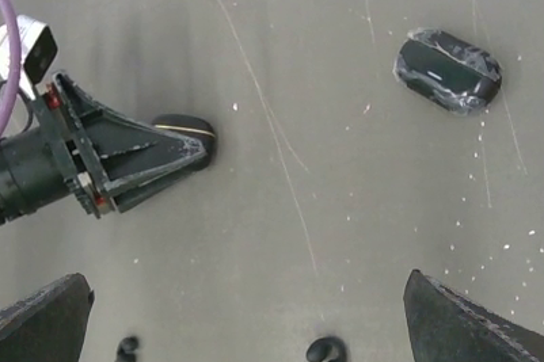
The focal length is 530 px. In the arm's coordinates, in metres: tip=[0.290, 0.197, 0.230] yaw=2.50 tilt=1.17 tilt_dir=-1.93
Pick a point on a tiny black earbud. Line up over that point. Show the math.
Tiny black earbud: pixel (331, 347)
Spot straight below the gripper: (443, 307)
Gap right in the image ≈ -0.074 m
Gap up in the image ≈ -0.026 m
Image right, in the arm's axes = (cos(yaw), sin(yaw)) = (cos(2.50), sin(2.50)) = (-0.801, 0.598)
Image up, in the arm's axes = (-sin(yaw), cos(yaw)) = (-0.598, -0.801)
Move = gap right × image right + gap up × image up = -0.074 × (-0.801, 0.598) + (-0.026) × (-0.598, -0.801) = (0.075, -0.023) m
New position = tip + move = (0.290, 0.197) + (0.075, -0.023) = (0.365, 0.174) m
Length of the move = √(0.075² + (-0.023)²) = 0.078 m
Lined up before moving (within 0.02 m)? 0.078 ≥ 0.02, so no
